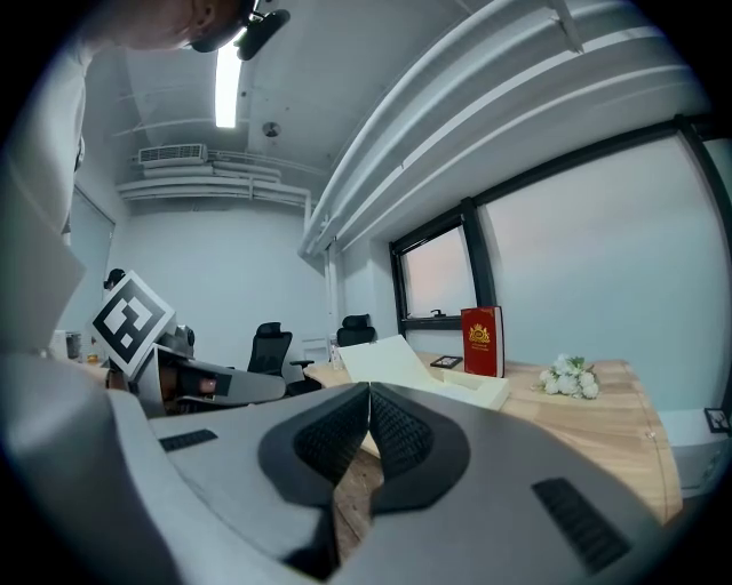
> From where the camera stands, is point 280,302 or the open box at 458,389 closer?
a: the open box at 458,389
b: point 280,302
a: the open box at 458,389
> Depth estimate for point 300,411, please.
a: 0.07 m
b: 0.18 m
c: 0.04 m
d: 0.11 m
a: 0.07 m
> How much extra depth does point 302,359 have over point 470,248?
a: 0.19 m
b: 0.60 m
c: 0.34 m
d: 1.05 m
d: 1.05 m
> Who's closer to the camera, point 268,354 or point 479,186?
a: point 479,186
b: point 268,354
a: point 479,186
> how far away is point 437,346 from the camera in this shot
a: 4.00 m
b: 0.85 m
c: 1.43 m
d: 2.39 m
c: 1.43 m
> how far away is the open box at 458,389 from point 300,411
a: 0.62 m
b: 0.30 m
a: 0.62 m
> Estimate the true distance between point 470,248 and point 280,302.
a: 2.16 m
b: 1.03 m
a: 2.16 m
